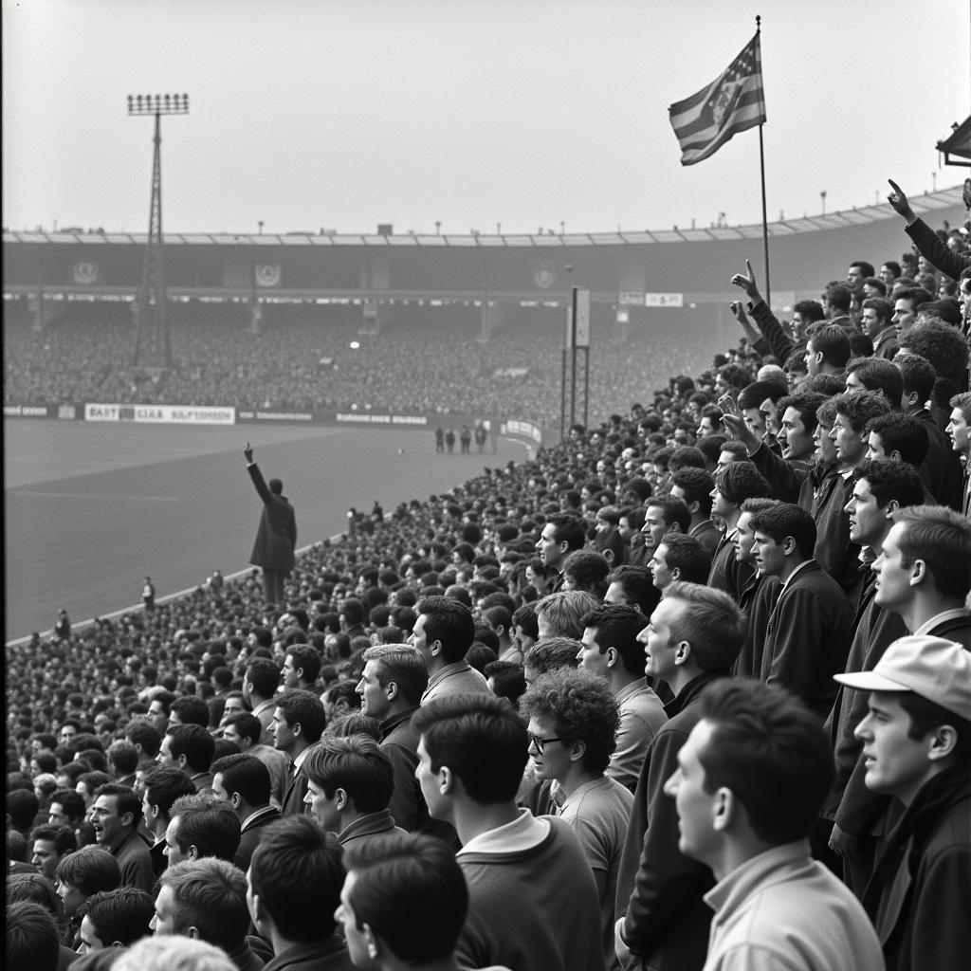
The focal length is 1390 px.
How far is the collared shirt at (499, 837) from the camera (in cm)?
350.2
